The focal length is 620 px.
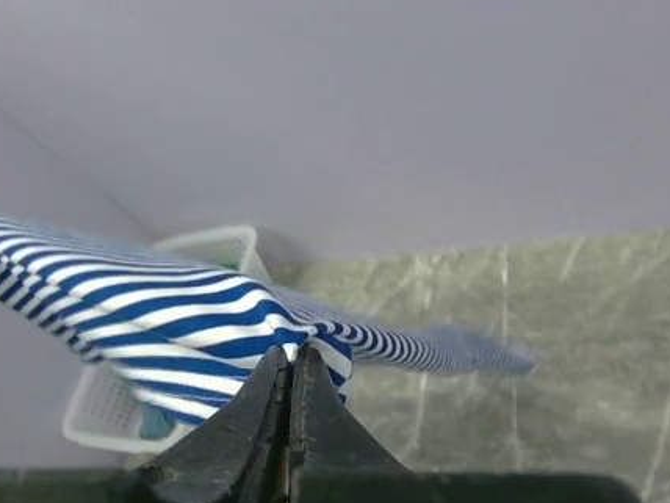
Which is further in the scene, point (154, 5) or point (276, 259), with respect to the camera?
point (276, 259)

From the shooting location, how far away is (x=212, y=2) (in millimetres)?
590

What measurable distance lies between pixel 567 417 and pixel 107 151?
68.4cm

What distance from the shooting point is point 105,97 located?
2.506ft

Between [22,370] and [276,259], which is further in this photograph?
[276,259]

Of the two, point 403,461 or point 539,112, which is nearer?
point 539,112

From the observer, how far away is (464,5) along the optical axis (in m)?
0.520

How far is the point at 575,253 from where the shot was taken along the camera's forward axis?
0.708 m

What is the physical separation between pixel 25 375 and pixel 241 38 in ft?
1.875

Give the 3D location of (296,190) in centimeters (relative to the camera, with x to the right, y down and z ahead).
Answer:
(-5.1, -7.9, 81.0)

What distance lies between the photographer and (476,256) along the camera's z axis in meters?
0.783

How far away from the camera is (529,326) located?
68.3 cm

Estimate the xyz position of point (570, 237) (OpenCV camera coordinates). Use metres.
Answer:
(0.274, -0.016, 0.724)

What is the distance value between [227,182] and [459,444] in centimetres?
45.4

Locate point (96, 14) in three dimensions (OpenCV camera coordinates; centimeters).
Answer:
(-25.2, -24.9, 65.0)

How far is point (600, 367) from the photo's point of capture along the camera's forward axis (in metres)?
0.613

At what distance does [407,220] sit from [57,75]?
1.548 feet

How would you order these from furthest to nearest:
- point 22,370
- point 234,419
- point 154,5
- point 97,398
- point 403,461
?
point 97,398, point 22,370, point 403,461, point 154,5, point 234,419

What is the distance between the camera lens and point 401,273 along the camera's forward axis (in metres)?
0.834

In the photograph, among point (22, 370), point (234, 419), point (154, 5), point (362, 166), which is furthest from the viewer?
point (22, 370)

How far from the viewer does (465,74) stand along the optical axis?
22.75 inches

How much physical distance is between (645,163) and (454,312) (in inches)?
10.42

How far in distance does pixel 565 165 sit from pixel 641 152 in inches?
2.75
